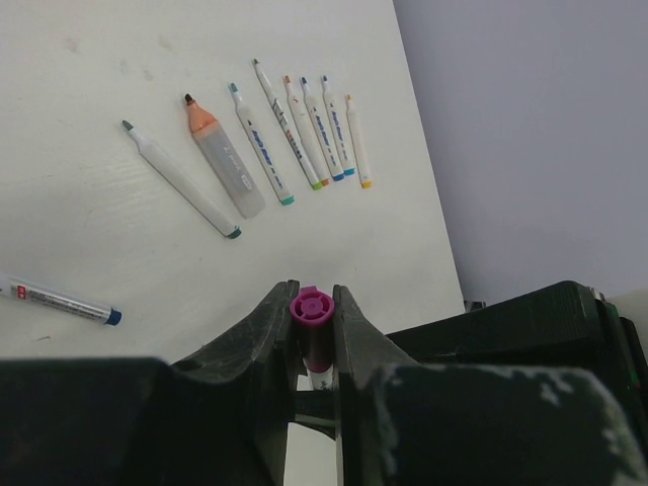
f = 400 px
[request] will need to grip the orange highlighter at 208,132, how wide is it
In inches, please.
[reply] 0.9 inches
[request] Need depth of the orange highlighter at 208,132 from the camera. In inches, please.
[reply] 11.4 inches
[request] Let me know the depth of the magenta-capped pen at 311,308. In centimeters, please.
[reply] 11.6 centimeters
